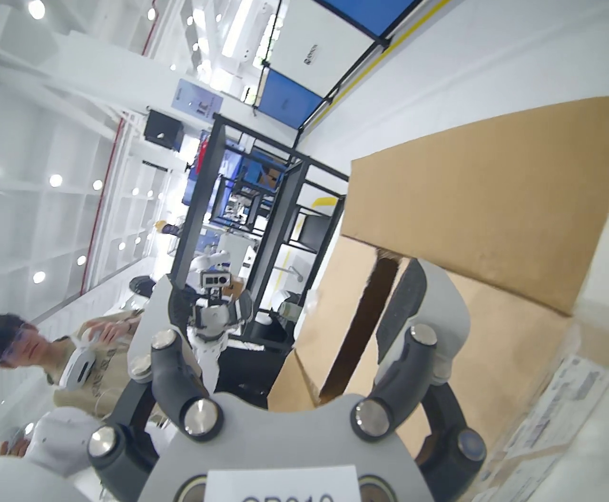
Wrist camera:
[request] quick q: point column 407, row 333 farther from cam than the box at column 476, row 190? Format: JSON
[reply] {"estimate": false}
[request] Less than 8 centimeters between the lens and point column 526, row 319? Format: JSON
[reply] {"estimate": false}
[request] Which is closest to the camera between point column 316, row 391 and point column 449, row 348? Format: JSON
[reply] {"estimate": "point column 449, row 348"}
[request] closer to camera: point column 115, row 376 or point column 529, row 306? Format: JSON
[reply] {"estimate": "point column 529, row 306"}
